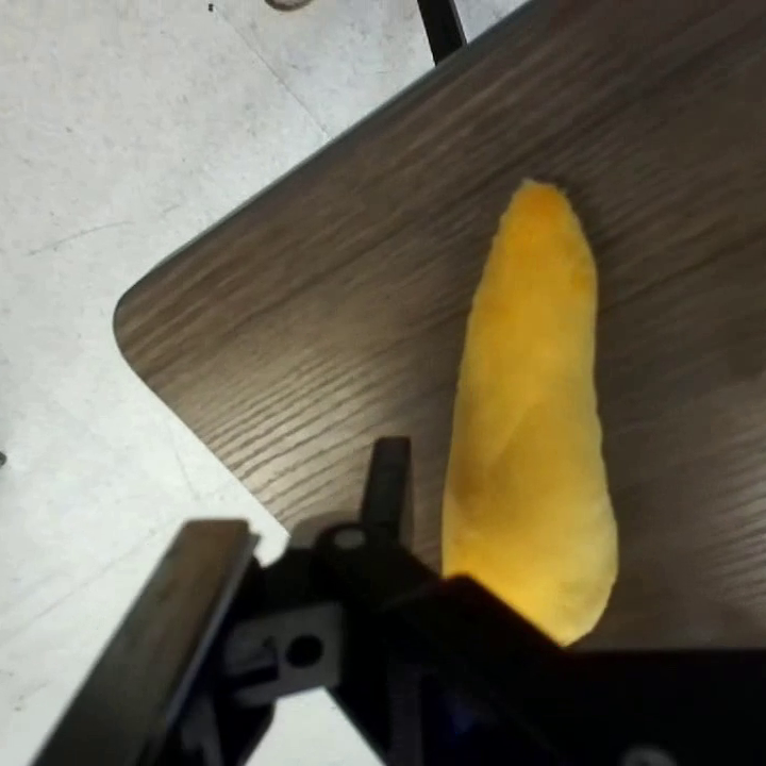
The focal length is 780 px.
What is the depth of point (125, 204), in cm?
97.4
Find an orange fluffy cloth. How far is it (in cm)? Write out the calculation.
Location: (531, 535)
Edge pixels: (454, 412), (596, 412)
Span in pixels = 596 − 454 = 142 px
Physical span ≈ 3.0 cm
Depth = focal length × physical span / span in pixels = 780 × 3.0 / 142 = 16.5 cm
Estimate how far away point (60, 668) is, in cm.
156.6
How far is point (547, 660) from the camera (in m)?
0.084
